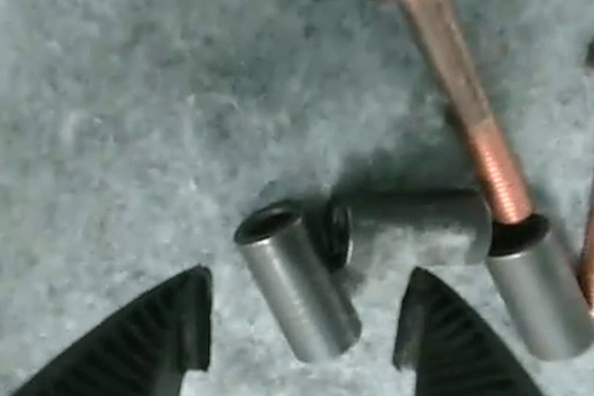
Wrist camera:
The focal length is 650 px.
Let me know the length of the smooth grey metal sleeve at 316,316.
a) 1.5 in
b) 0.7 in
a) 1.5 in
